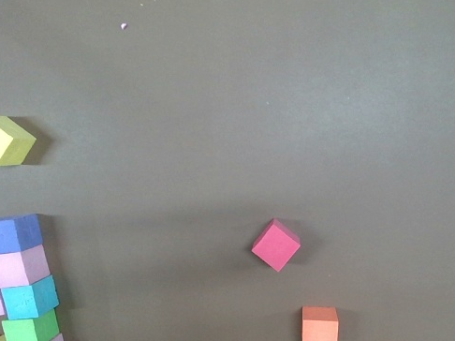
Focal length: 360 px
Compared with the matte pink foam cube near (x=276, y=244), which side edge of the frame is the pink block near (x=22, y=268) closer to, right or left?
Left.

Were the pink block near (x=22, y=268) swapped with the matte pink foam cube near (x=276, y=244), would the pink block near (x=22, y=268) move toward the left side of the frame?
No.

